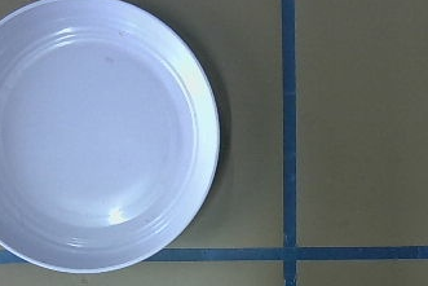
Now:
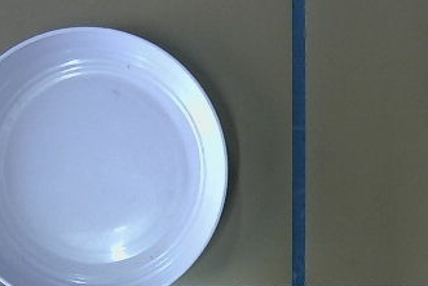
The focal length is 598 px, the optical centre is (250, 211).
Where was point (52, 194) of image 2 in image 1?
[49, 161]
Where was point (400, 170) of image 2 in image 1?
[388, 133]
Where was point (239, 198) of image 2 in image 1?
[232, 162]
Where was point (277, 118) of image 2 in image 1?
[267, 83]
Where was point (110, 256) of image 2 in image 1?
[107, 220]
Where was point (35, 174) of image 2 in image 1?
[32, 141]
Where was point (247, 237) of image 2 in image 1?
[240, 200]
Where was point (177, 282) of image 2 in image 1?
[172, 245]
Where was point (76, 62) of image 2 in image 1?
[70, 30]
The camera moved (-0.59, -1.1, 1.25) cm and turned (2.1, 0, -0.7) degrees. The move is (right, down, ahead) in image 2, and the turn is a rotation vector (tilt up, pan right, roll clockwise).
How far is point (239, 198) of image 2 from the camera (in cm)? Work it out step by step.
Same point in image 1: (232, 162)
Lens distortion: small
Without the rotation = (232, 162) rotated by (-2.1, 0, 0.7) degrees = (233, 184)
Parallax in y = 184 - 198 = -14 px
Pixels from centre = 184 - 211 = -27 px
Depth = (focal length · move down - pixels from centre · move ahead) / parallax = (598 · (-1.1) - (-27) · 1.25) / (-14) = (-657.8 - (-33.75)) / (-14) = -624.05 / (-14) = 44.6 cm
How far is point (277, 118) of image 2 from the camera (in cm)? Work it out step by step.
Same point in image 1: (267, 83)
Lens distortion: small
Without the rotation = (267, 83) rotated by (-2.1, 0, 0.7) degrees = (268, 106)
Parallax in y = 106 - 118 = -12 px
Pixels from centre = 106 - 211 = -105 px
Depth = (focal length · move down - pixels from centre · move ahead) / parallax = (598 · (-1.1) - (-105) · 1.25) / (-12) = (-657.8 - (-131.25)) / (-12) = -526.55 / (-12) = 43.9 cm
